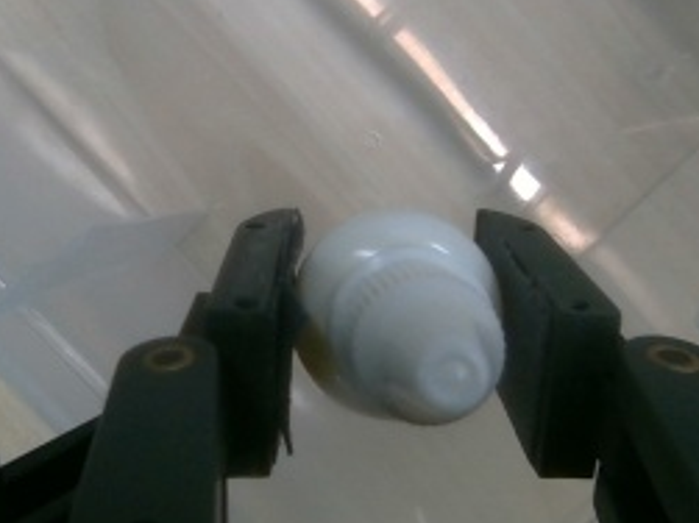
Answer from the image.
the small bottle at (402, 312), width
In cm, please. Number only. 2.7
